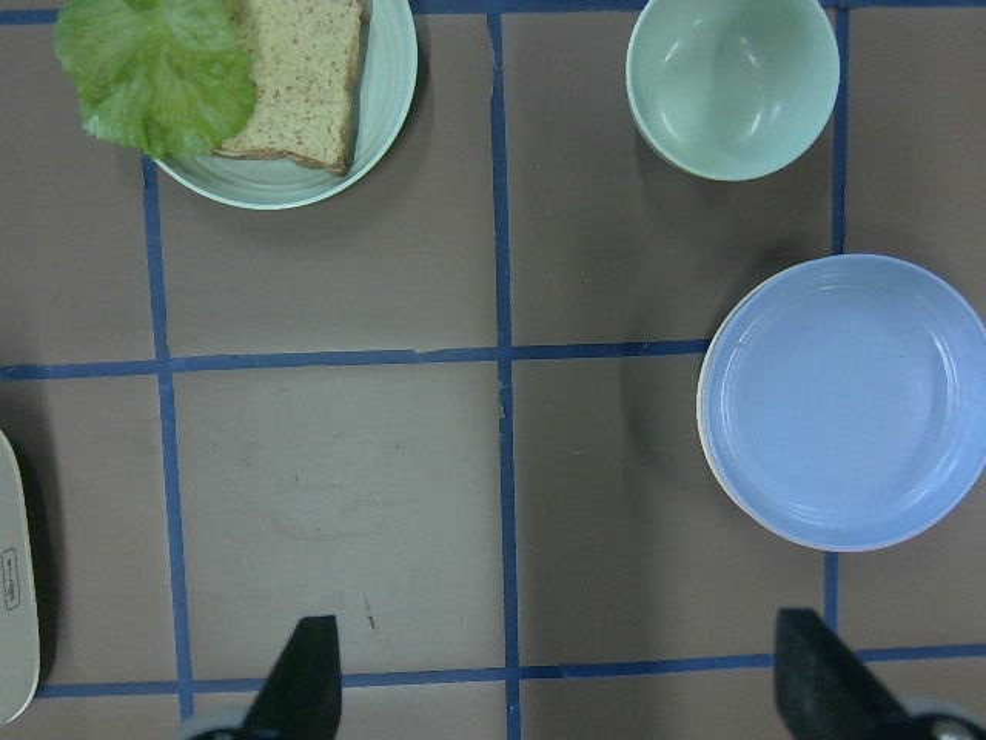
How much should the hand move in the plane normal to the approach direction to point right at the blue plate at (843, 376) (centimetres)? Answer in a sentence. Slide 23.2 centimetres to the right and 1.5 centimetres up.
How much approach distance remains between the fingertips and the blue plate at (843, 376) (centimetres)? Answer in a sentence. I'd say 35.6 centimetres.
